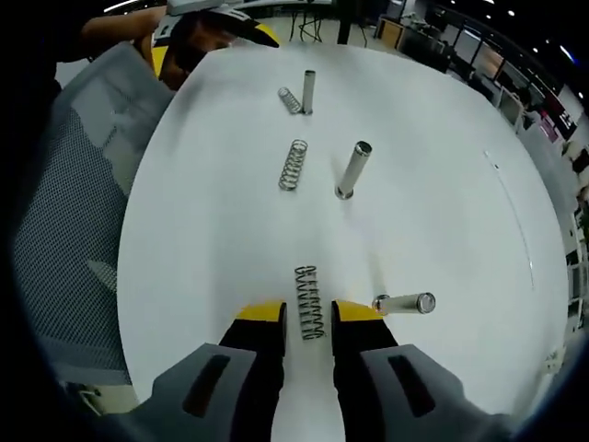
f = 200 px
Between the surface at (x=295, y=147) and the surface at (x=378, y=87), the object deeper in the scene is the surface at (x=378, y=87).
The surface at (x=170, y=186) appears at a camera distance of 16.0 centimeters.
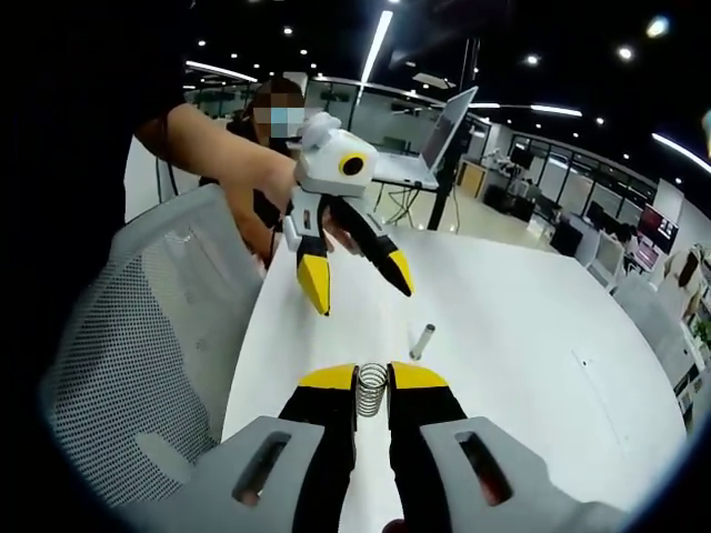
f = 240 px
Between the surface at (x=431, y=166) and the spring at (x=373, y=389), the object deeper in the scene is the surface at (x=431, y=166).
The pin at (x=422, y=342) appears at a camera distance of 26.4 centimeters.
